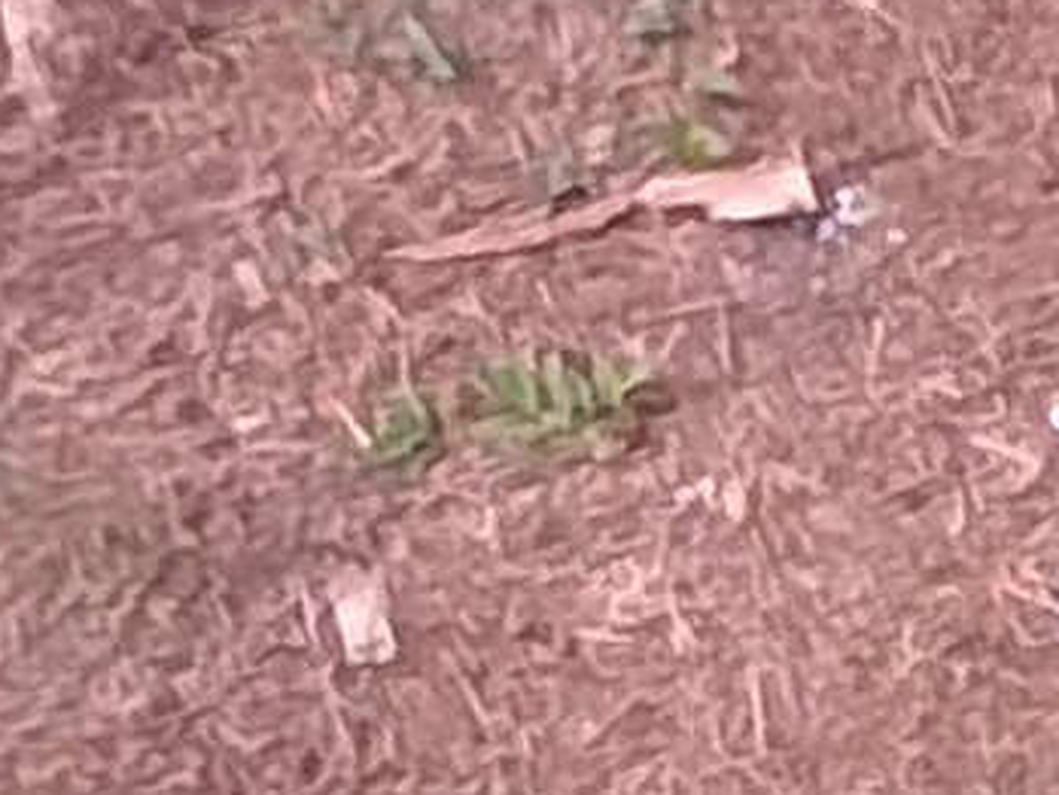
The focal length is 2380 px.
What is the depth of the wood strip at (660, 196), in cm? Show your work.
Opposite edges: (391, 256), (819, 179)
True size ≈ 15.0 cm
Size in pixels = √((819 - 391)² + (256 - 179)²) = 435 px
Depth = focal length × true size / size in pixels = 2380 × 15.0 / 435 = 82.1 cm
